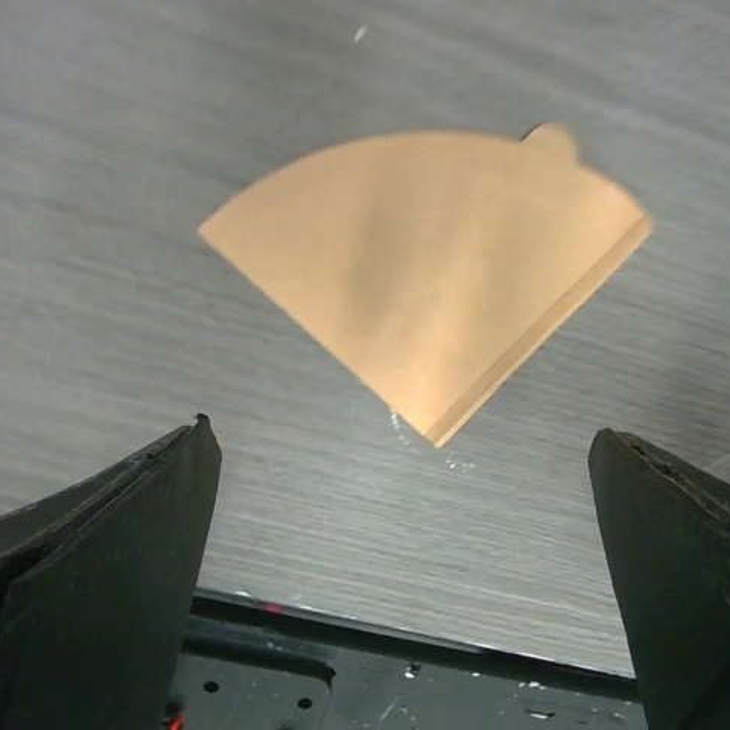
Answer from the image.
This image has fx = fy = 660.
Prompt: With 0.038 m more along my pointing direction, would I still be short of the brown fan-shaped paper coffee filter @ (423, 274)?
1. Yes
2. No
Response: 1. Yes

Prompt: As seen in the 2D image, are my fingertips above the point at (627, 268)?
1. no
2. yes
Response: 1. no

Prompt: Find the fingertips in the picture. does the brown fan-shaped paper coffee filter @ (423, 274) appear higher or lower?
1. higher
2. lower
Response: 1. higher

